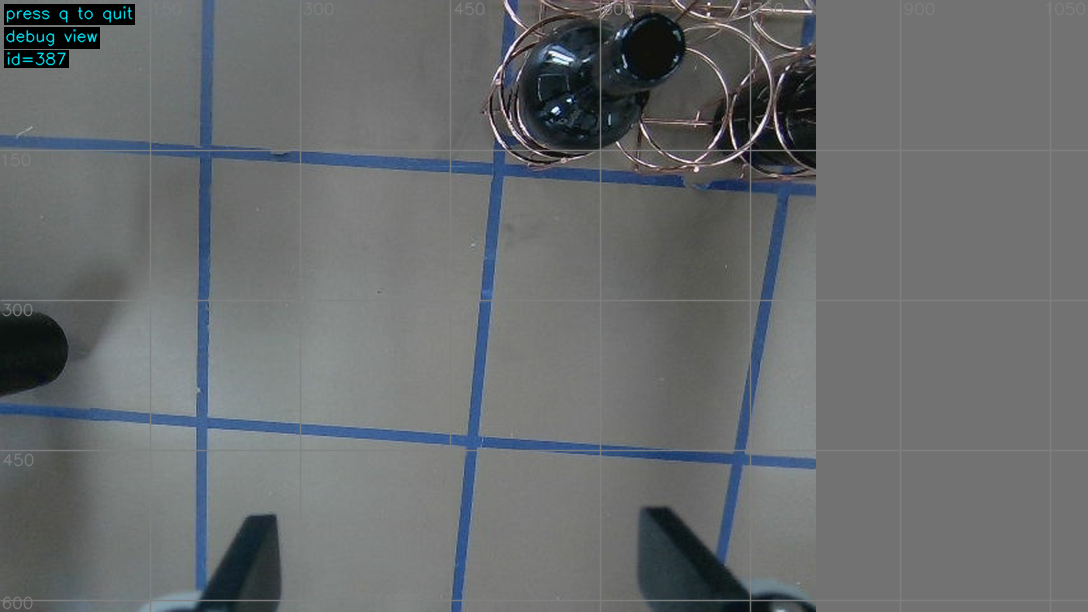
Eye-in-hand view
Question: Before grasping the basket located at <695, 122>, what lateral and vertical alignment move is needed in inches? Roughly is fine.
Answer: Right 9 in, then up 7 in.

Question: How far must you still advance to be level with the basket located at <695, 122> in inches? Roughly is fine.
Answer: 13 in.

